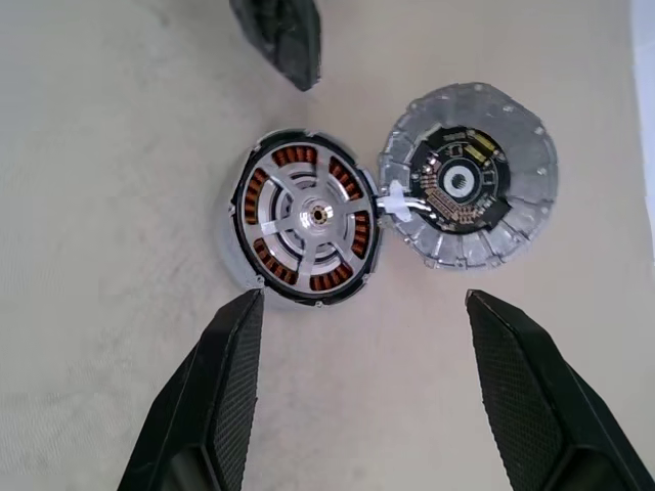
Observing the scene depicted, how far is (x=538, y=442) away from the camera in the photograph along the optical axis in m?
0.069

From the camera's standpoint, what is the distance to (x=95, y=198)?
173 mm

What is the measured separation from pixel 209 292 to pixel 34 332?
0.230ft

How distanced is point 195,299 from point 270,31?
124 millimetres

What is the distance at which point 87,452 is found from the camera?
157 mm

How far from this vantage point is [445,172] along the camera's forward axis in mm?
193

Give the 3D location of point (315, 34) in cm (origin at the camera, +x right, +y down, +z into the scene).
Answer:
(-0.3, -9.0, 17.2)

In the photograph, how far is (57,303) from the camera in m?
0.159

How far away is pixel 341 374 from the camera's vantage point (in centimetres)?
21.9

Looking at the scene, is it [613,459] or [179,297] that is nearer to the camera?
[613,459]

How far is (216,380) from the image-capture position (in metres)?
0.072

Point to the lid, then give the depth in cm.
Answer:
[469,175], 19.1 cm

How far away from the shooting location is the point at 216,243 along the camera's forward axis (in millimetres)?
197

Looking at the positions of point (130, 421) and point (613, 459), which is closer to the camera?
point (613, 459)

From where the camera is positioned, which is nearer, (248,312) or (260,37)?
(248,312)

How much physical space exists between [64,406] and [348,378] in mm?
132

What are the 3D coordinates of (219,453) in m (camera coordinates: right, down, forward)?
(-0.017, 0.035, 0.067)

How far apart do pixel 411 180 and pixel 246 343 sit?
0.136m

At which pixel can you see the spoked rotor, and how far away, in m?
(312, 217), 0.204 m
